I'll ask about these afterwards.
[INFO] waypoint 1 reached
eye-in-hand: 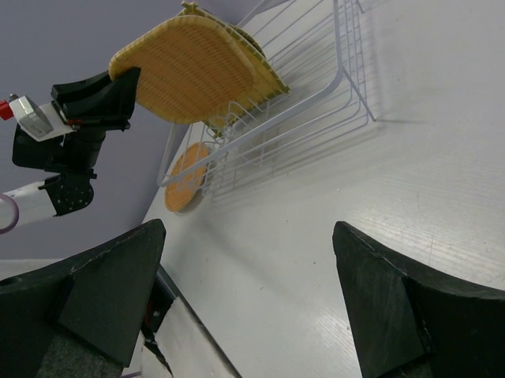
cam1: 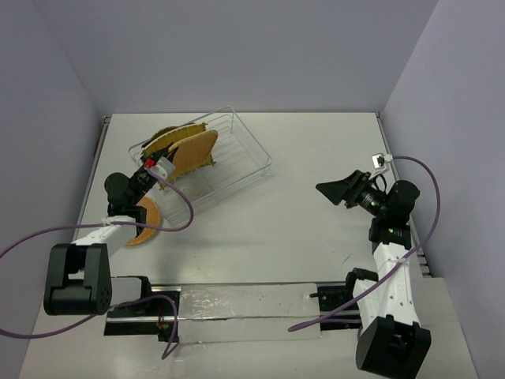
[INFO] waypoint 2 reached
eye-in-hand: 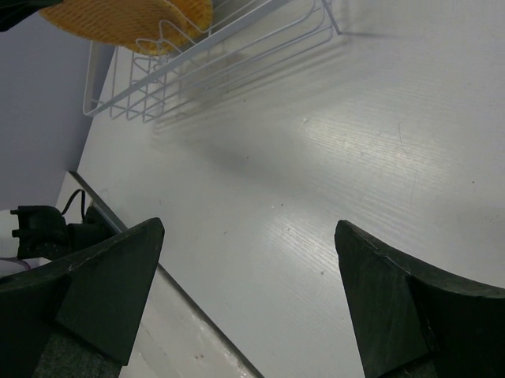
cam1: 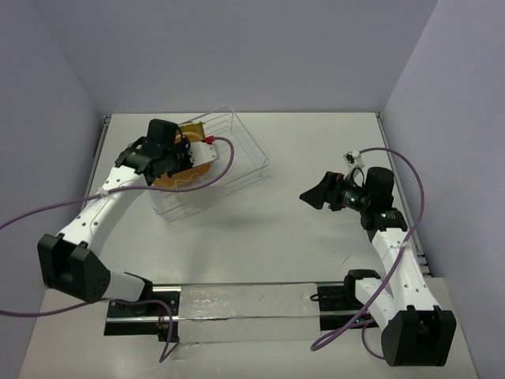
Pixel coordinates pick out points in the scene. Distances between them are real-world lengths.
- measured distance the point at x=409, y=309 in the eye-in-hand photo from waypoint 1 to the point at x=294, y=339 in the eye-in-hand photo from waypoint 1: 0.333m
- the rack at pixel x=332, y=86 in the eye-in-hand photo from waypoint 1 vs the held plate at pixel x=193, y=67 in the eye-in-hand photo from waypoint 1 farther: the held plate
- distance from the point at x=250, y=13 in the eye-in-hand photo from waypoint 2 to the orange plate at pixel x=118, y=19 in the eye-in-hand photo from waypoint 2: 0.287m
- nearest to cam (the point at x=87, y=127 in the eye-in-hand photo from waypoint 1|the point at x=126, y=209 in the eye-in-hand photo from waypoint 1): the point at x=87, y=127 in the eye-in-hand photo from waypoint 1
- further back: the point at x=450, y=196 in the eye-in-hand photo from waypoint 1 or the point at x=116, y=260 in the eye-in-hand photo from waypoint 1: the point at x=450, y=196 in the eye-in-hand photo from waypoint 1
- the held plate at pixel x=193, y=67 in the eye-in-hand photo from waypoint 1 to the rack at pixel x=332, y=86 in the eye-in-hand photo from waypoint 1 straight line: 0.245m
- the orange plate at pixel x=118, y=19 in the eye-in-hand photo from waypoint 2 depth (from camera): 0.446m
